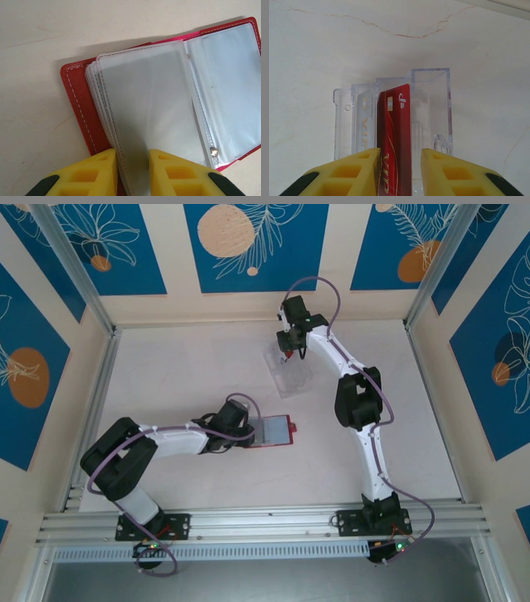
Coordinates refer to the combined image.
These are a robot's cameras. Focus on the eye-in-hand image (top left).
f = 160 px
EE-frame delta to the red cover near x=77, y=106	0.03 m left, 0.03 m up and 0.01 m forward.
